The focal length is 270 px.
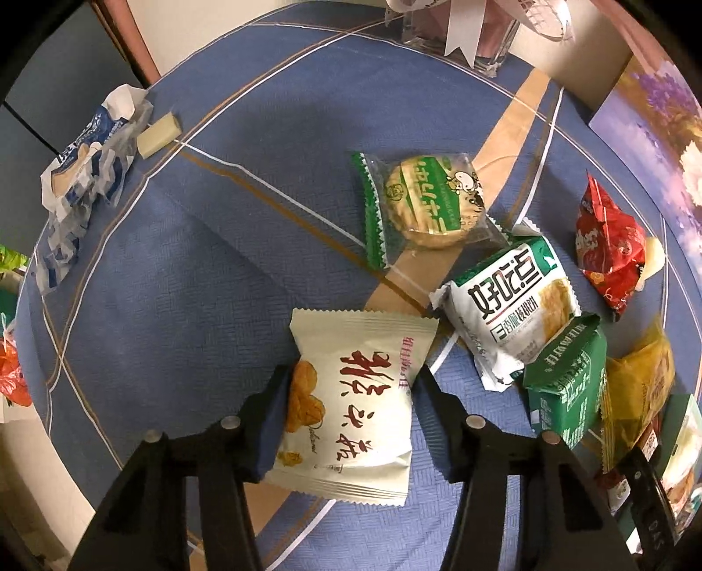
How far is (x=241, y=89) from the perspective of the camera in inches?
6.62

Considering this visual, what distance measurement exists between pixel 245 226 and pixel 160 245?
0.205 ft

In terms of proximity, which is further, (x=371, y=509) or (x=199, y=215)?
(x=199, y=215)

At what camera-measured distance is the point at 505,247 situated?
11.7cm

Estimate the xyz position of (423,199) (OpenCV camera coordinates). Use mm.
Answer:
(35, -48, 117)

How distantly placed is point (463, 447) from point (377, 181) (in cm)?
11.9

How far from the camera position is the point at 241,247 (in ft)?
0.445

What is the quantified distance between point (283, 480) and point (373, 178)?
149 mm

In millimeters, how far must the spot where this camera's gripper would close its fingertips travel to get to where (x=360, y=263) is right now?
54

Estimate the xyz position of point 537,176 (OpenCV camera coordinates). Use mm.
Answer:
(135, -89, 143)

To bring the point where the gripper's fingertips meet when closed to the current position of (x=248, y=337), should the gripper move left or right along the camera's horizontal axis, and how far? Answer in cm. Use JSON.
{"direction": "left", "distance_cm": 5.0}

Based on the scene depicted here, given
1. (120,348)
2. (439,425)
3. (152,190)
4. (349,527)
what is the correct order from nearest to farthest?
(439,425) < (349,527) < (120,348) < (152,190)

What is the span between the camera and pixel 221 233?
0.453ft

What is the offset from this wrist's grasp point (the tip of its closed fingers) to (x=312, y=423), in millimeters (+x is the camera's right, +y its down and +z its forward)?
(-15, 14, -32)

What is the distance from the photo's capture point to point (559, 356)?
84mm

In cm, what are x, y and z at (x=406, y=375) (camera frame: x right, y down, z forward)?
(2.3, 3.1, 10.6)

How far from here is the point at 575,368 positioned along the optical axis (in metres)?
0.075

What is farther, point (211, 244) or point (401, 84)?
point (401, 84)

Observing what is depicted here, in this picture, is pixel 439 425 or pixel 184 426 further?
pixel 184 426

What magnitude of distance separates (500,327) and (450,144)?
124 millimetres

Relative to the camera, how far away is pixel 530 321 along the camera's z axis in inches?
3.94

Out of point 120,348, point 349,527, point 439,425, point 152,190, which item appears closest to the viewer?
point 439,425

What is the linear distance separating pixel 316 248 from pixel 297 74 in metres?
0.177

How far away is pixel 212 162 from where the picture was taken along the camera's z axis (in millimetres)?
150

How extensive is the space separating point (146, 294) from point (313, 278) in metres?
0.109

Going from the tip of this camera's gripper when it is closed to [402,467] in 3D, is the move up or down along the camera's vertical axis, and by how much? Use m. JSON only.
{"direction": "down", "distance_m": 0.037}

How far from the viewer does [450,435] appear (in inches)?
2.82
